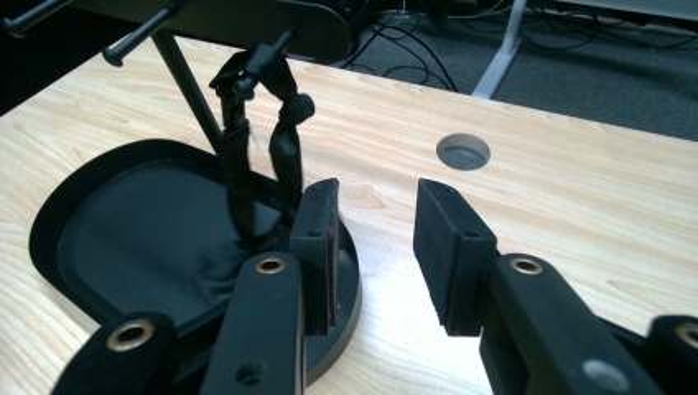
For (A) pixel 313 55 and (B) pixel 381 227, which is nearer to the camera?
(A) pixel 313 55

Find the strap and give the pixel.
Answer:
(237, 160)

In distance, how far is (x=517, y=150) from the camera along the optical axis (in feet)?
1.101

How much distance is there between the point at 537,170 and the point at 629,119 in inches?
49.59

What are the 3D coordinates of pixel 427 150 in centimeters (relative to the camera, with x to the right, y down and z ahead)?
(7.6, -4.5, 34.6)

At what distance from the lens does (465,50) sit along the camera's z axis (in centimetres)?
157.3

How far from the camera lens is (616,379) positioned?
45 millimetres

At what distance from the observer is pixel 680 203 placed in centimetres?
28.6

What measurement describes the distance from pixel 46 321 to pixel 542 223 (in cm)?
39.6

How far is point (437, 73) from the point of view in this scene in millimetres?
1495

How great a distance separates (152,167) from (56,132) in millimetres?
165

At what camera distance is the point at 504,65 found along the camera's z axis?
1.433m

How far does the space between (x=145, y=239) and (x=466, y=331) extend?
1.010 ft

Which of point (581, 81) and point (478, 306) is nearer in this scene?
point (478, 306)

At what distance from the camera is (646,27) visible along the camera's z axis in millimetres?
1566

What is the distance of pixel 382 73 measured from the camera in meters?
1.530

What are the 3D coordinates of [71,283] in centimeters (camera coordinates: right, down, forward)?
(-22.6, 7.1, 29.0)

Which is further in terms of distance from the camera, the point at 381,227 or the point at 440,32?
the point at 440,32
